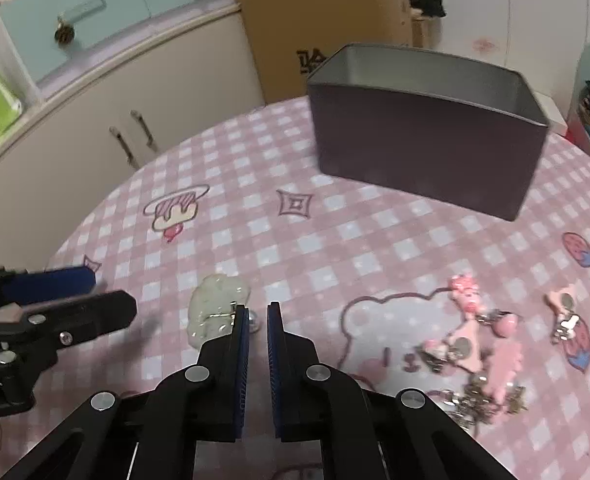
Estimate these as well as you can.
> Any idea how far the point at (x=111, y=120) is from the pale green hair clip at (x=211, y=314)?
0.635 meters
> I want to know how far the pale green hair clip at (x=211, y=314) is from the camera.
0.149 meters
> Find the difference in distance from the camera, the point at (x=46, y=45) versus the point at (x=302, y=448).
0.296 meters
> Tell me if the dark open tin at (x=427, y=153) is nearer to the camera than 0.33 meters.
Yes
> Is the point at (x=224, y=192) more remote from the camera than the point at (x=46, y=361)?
Yes
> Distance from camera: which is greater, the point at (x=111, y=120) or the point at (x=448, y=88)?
The point at (x=111, y=120)
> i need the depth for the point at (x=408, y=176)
0.175 meters
